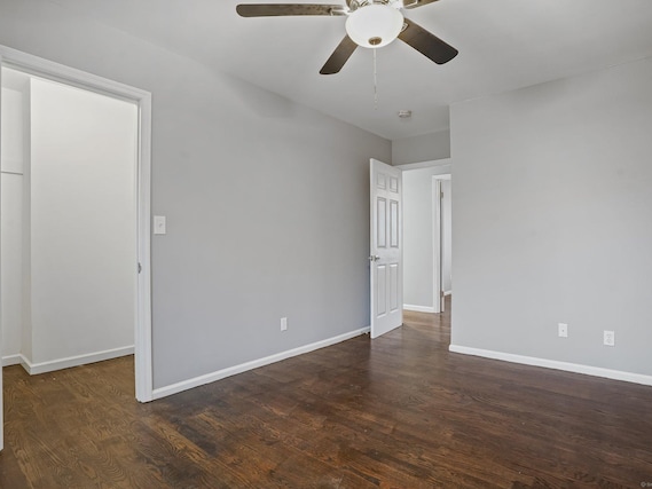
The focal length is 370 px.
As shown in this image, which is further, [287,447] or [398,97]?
[398,97]

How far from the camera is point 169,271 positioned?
264 centimetres

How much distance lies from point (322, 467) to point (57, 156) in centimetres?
335

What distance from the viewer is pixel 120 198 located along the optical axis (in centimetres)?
369

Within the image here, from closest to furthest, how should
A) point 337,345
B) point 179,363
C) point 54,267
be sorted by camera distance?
point 179,363, point 54,267, point 337,345

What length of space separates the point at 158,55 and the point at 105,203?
65.2 inches

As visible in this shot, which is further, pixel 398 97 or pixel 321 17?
pixel 398 97

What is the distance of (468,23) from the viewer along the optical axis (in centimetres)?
227

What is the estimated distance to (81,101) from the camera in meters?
3.42

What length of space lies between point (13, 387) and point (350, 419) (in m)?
2.55

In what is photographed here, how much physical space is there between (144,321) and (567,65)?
365cm

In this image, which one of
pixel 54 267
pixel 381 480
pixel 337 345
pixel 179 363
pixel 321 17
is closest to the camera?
pixel 381 480

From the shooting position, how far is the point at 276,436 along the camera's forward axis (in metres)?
2.04

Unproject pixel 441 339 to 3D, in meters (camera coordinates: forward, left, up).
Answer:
(4.10, -1.29, -1.06)

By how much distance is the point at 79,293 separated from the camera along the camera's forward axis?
11.2ft

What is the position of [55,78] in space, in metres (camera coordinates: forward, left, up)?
(2.18, 1.56, 0.96)

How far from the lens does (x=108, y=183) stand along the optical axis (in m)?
3.62

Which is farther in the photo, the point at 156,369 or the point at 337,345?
the point at 337,345

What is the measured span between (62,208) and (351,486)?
10.8ft

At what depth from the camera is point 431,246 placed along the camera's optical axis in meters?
5.83

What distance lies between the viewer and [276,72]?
296 cm

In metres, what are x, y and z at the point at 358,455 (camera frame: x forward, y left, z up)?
(1.84, -0.16, -1.05)

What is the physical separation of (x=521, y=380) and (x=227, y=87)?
3277mm
